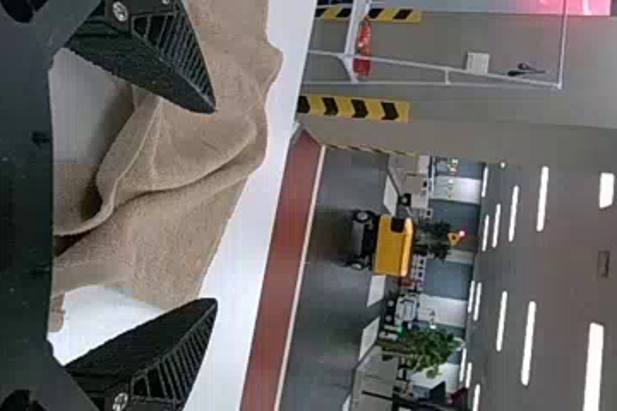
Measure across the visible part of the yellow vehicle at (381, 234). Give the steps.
Real span ~ 72.1 cm
Opposite edges: (378, 272), (384, 214)
Apparent span = sqrt((384 - 378)**2 + (272 - 214)**2) = 58 px
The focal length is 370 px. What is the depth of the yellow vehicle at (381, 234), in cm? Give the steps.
Depth = focal length * real span / apparent span = 370 * 72.1 / 58 = 459.9 cm
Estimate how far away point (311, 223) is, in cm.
324.9
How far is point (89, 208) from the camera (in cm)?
28.6
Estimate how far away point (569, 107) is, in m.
2.038
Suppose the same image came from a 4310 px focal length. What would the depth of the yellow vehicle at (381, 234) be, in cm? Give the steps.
Depth = focal length * real span / apparent span = 4310 * 72.1 / 58 = 5357.8 cm
